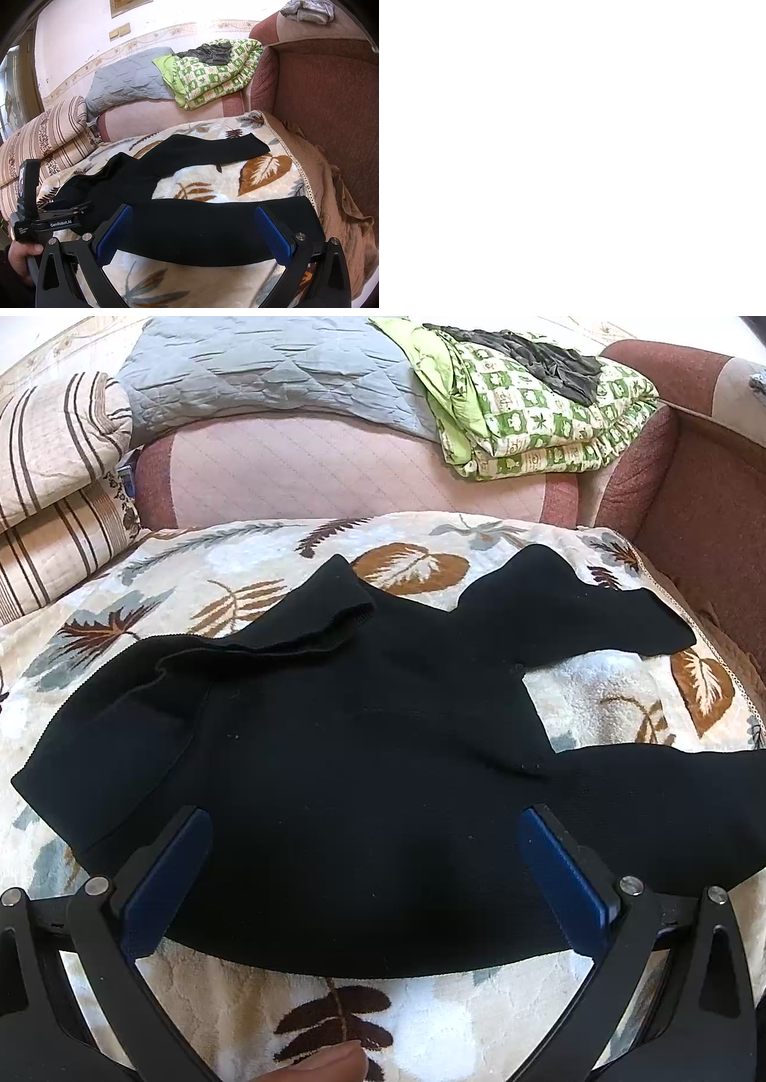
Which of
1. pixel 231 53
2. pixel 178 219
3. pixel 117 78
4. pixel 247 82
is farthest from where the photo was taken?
pixel 117 78

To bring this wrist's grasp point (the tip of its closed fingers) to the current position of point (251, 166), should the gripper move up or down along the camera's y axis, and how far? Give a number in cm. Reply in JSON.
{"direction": "up", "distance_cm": 2.8}

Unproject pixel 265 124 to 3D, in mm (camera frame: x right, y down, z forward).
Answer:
(279, -149, 501)

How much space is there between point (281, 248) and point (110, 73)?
97.3 centimetres

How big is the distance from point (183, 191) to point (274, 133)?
0.367 metres

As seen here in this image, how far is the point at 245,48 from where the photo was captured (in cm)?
44.5

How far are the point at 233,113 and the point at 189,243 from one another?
59.2cm

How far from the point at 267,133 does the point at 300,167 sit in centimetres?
20.3

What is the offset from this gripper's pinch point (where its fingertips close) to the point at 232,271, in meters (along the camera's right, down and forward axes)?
(0.050, 0.106, 0.019)

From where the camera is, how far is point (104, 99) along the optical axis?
61.6 centimetres

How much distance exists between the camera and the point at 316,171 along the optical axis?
24.9cm

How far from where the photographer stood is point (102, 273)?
4.1 centimetres

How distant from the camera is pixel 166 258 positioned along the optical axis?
177mm

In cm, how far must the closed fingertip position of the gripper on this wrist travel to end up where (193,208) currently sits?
11.9

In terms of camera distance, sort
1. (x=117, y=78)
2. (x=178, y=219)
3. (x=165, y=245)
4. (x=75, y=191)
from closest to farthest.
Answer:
1. (x=165, y=245)
2. (x=178, y=219)
3. (x=75, y=191)
4. (x=117, y=78)

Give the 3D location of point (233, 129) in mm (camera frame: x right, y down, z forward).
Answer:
(143, -120, 501)

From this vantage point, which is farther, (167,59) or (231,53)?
(167,59)

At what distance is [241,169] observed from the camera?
327 mm

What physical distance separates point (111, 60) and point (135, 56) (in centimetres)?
26.5

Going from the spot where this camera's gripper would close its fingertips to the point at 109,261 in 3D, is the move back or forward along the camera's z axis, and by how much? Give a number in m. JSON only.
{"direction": "back", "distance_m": 0.068}

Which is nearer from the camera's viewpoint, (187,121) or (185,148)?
(185,148)

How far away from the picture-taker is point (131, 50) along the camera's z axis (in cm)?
67.8

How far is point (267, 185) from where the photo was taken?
0.266 metres

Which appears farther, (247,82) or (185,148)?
(247,82)

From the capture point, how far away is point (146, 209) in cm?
25.6

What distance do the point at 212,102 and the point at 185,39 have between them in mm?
495

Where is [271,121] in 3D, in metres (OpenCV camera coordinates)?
(0.317, -0.171, 0.514)
